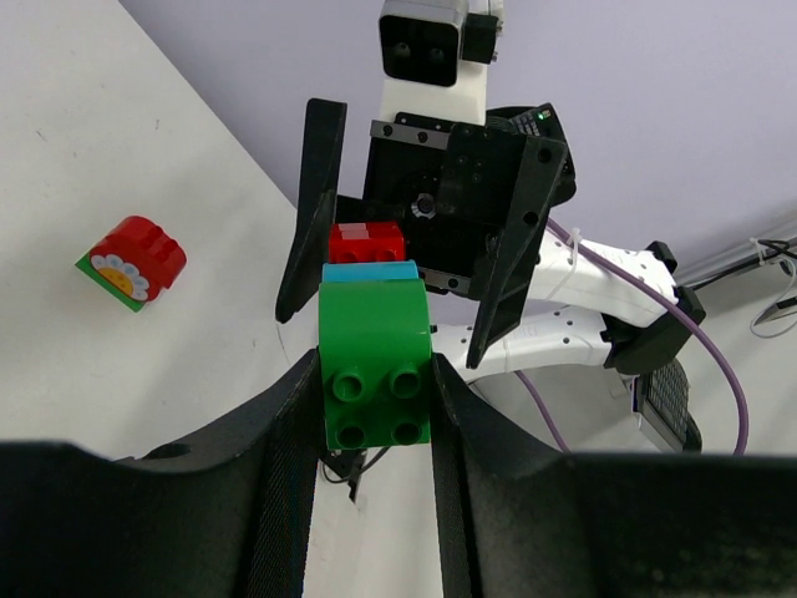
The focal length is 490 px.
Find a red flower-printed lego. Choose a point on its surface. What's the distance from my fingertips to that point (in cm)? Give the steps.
Where the fingertips would meet: at (377, 360), depth ≈ 14.9 cm
Red flower-printed lego: at (135, 256), depth ≈ 39.9 cm
Ahead = object depth - fingertip depth = 39.9 - 14.9 = 25.0 cm
Right of the fingertips ≈ -21.0 cm
Down from the fingertips ≈ -5.6 cm
Total distance = sqrt(ahead^2 + right^2 + down^2) = sqrt(25.0^2 + (-21.0)^2 + (-5.6)^2) = 33.1 cm
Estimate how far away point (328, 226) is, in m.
0.257
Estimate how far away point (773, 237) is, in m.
0.717
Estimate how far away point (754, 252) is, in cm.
71.2
